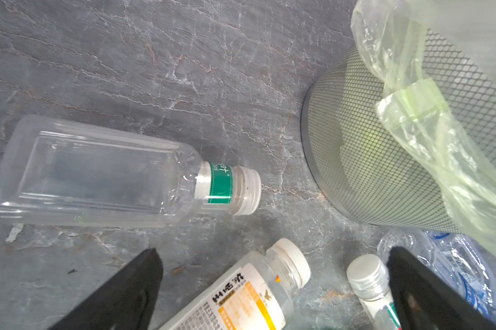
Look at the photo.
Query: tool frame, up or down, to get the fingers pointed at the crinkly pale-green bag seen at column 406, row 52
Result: Up
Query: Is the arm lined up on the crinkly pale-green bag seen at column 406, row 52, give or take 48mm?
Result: No
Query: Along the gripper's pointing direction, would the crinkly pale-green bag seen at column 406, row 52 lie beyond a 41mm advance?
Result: Yes
